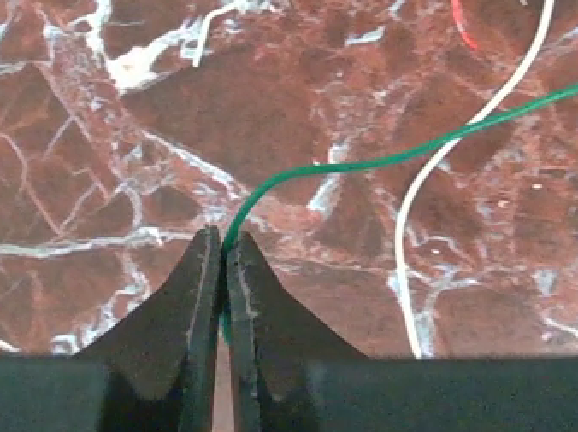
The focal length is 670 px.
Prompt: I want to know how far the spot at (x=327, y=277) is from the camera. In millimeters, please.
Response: Maybe 267 millimeters.

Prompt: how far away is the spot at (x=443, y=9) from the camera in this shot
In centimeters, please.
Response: I'd say 23.6 centimeters.

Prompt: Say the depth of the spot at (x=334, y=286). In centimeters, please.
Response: 26.7 centimeters or so.

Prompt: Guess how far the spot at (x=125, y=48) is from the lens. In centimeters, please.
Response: The camera is 28.2 centimeters from the spot at (x=125, y=48).

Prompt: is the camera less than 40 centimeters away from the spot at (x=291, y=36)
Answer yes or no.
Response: Yes

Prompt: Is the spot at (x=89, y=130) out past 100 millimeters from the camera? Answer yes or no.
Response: Yes

